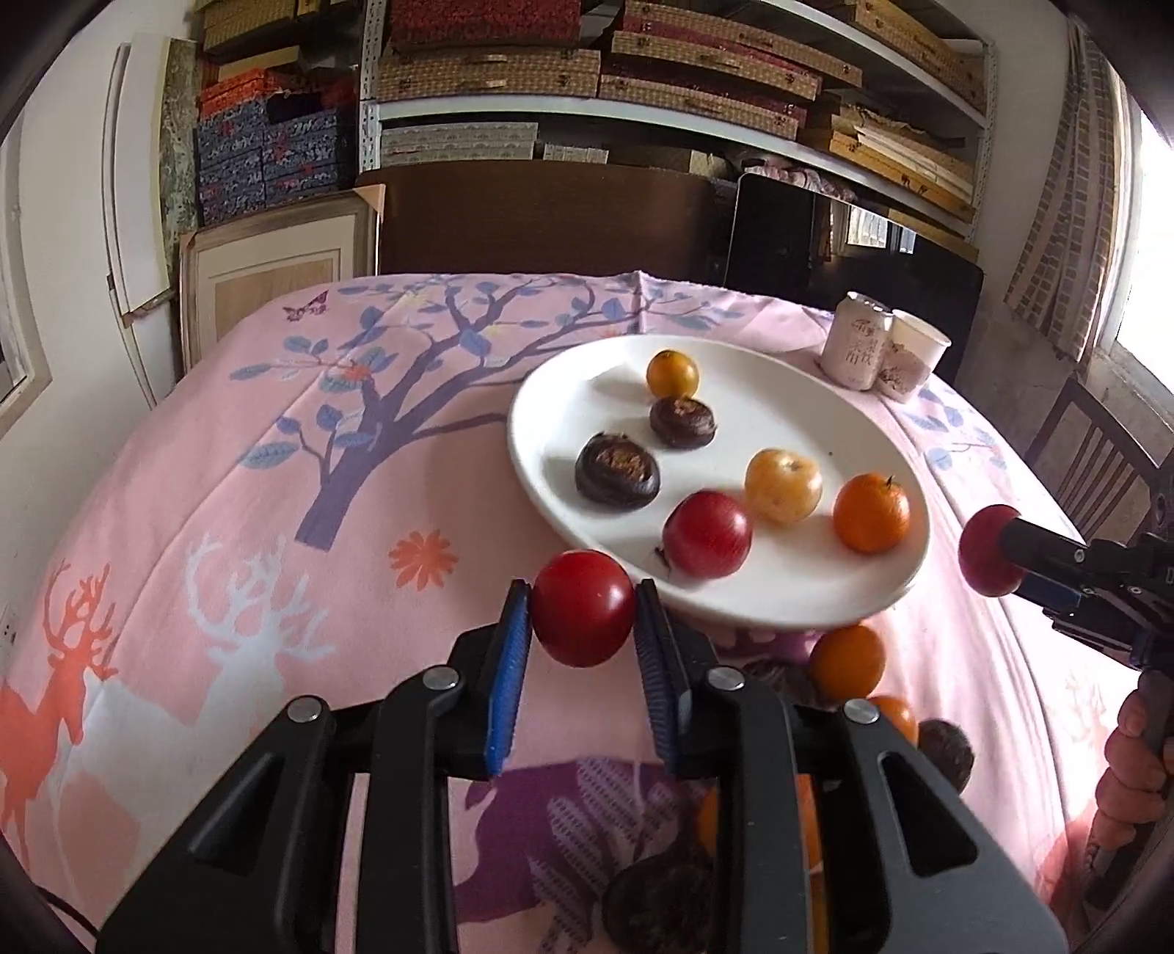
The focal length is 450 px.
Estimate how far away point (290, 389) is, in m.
0.30
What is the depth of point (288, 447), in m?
0.25
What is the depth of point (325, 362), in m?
0.34
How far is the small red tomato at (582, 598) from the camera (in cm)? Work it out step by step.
Actual size ~ 3.1 cm
Opposite edges: (582, 551), (582, 668)
Size in pixels = 668 - 551 = 117 px
Depth = focal length * actual size / size in pixels = 450 * 3.1 / 117 = 11.9 cm
